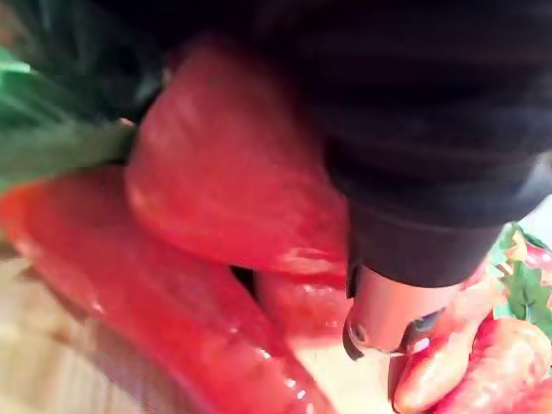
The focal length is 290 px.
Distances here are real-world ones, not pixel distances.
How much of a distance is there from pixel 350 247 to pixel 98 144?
0.131m

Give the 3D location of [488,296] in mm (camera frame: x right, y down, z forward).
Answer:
(121, 51, 155)

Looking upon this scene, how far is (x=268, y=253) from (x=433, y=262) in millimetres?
45

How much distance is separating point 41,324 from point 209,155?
86 millimetres

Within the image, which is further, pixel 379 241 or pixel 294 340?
pixel 294 340

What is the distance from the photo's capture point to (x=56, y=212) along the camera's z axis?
5.32 inches

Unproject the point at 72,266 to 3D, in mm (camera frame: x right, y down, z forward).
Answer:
(-76, 22, 111)

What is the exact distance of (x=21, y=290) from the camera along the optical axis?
107 mm

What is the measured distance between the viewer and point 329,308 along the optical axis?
0.107 metres

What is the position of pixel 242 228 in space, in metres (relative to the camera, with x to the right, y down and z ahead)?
(-0.010, 0.007, 0.086)

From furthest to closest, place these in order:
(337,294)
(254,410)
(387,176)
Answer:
(337,294), (254,410), (387,176)

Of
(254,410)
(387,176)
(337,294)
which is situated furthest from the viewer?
(337,294)

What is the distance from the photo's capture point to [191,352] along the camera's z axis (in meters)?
0.095

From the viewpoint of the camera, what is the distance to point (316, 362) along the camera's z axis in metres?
0.116

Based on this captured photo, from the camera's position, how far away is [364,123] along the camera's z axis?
0.053m

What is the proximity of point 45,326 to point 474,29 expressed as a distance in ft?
0.465

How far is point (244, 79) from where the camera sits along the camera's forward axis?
78 mm

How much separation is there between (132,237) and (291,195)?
0.070 metres

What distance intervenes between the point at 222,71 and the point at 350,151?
4.3cm

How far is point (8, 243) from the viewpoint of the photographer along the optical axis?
117 mm

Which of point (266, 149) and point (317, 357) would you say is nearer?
point (266, 149)

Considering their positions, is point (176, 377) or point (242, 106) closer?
point (242, 106)

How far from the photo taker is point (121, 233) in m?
0.117
